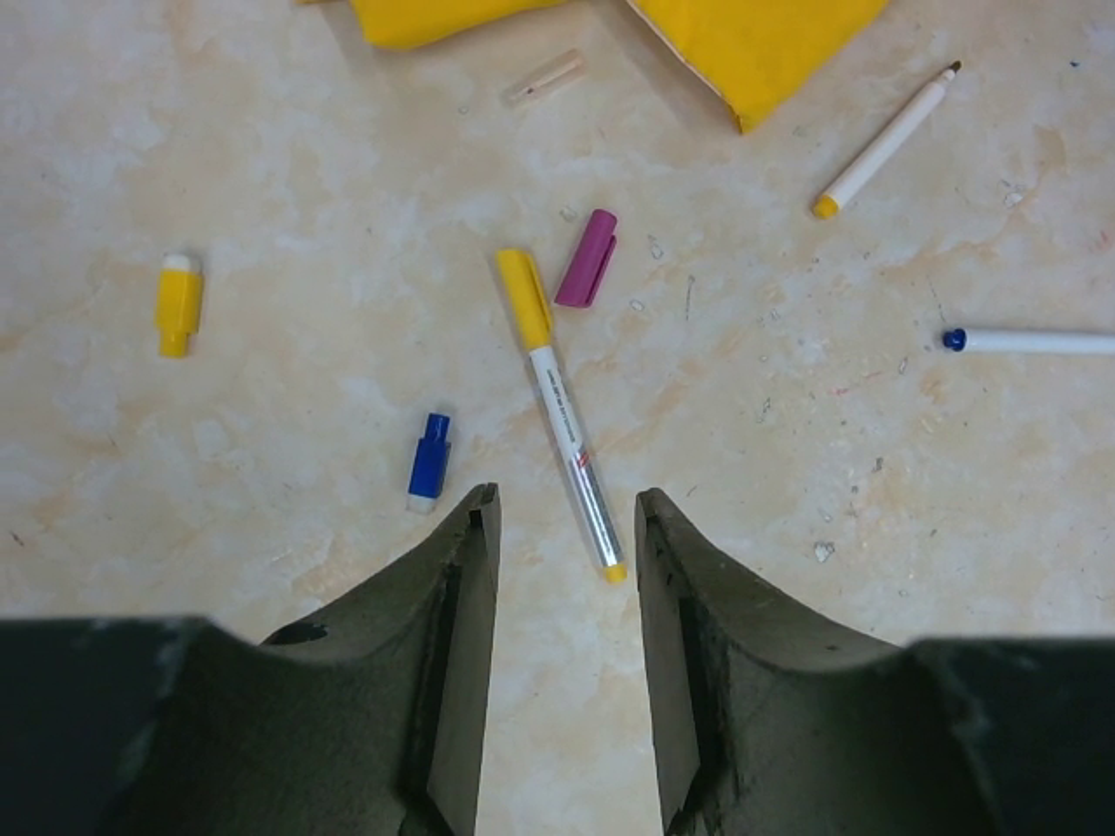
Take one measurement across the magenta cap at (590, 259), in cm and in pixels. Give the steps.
Real size ~ 4.1 cm
Opposite edges: (571, 305), (611, 212)
Size in the image = sqrt((611 - 571)**2 + (305 - 212)**2) = 101 px
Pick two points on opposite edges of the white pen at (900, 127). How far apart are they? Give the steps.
Real size ~ 9.1 cm
Opposite edges: (817, 216), (961, 64)
Size in the image = sqrt((961 - 817)**2 + (216 - 64)**2) = 209 px
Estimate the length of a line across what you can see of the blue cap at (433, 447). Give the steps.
Real size ~ 3.3 cm
Opposite edges: (423, 497), (440, 415)
Size in the image = sqrt((440 - 423)**2 + (497 - 415)**2) = 84 px
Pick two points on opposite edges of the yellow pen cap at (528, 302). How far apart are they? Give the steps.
Real size ~ 4.0 cm
Opposite edges: (511, 249), (542, 345)
Size in the image = sqrt((542 - 511)**2 + (345 - 249)**2) = 101 px
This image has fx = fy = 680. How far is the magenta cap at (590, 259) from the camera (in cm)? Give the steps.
Depth = focal length * real size / size in the image = 680 * 4.1 / 101 = 27.6 cm
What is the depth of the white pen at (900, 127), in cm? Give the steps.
Depth = focal length * real size / size in the image = 680 * 9.1 / 209 = 29.6 cm
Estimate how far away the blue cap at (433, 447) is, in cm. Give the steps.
Depth = focal length * real size / size in the image = 680 * 3.3 / 84 = 26.7 cm
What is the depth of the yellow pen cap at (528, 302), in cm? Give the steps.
Depth = focal length * real size / size in the image = 680 * 4.0 / 101 = 26.9 cm
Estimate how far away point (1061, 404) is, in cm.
28.7
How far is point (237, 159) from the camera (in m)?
0.280
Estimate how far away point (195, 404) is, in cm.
27.9
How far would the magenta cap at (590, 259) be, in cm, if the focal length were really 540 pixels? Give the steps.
Depth = focal length * real size / size in the image = 540 * 4.1 / 101 = 21.9 cm
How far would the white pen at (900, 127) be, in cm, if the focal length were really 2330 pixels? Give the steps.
Depth = focal length * real size / size in the image = 2330 * 9.1 / 209 = 101.4 cm
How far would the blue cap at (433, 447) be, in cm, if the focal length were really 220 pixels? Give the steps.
Depth = focal length * real size / size in the image = 220 * 3.3 / 84 = 8.6 cm
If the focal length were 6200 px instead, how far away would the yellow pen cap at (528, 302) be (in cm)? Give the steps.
Depth = focal length * real size / size in the image = 6200 * 4.0 / 101 = 245.5 cm
